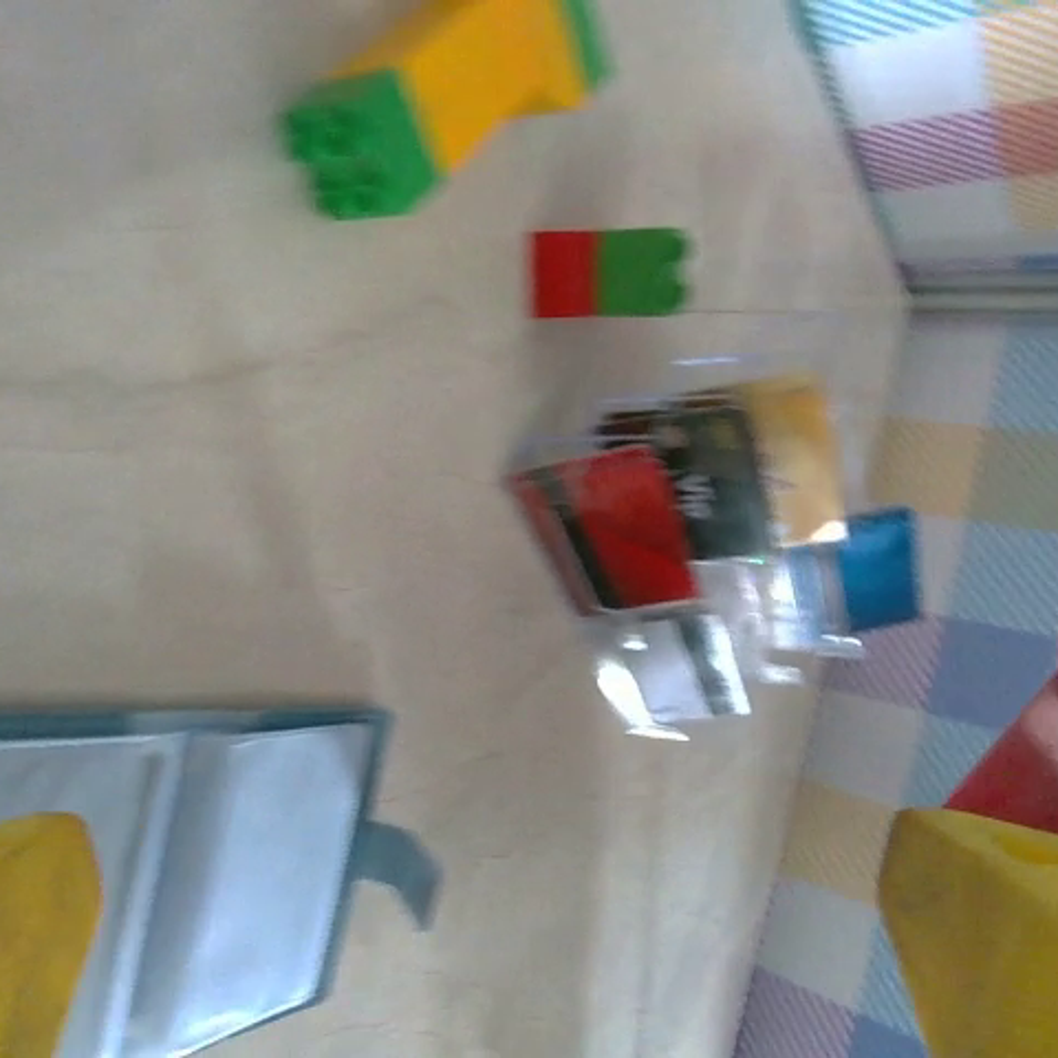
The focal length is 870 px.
Input: A helper must lay a rope straight from the camera to one object. Which requires the longest rope, the yellow-and-green block @ (406, 111) or the small red-and-green block @ (587, 274)?
(A) the yellow-and-green block
(B) the small red-and-green block
Output: (B)
Input: Scanning the photo from top to bottom, which of the yellow-and-green block @ (406, 111) or the small red-and-green block @ (587, 274) would you reach last?
(A) the yellow-and-green block
(B) the small red-and-green block
Output: (B)
Input: If a torch held at the camera lights two identical objects, which ends up lit more strongly, the yellow-and-green block @ (406, 111) or the small red-and-green block @ (587, 274)?
(A) the yellow-and-green block
(B) the small red-and-green block
Output: (A)
Input: If the gripper were directly over the small red-and-green block @ (587, 274) but should be over the yellow-and-green block @ (406, 111), which way should it shift to correct the error, left or right?
(A) right
(B) left
Output: (B)
Input: After turning the image a quarter turn counterclockwise, would the small red-and-green block @ (587, 274) sit below or above the yellow-and-green block @ (406, 111)?
(A) above
(B) below
Output: (A)
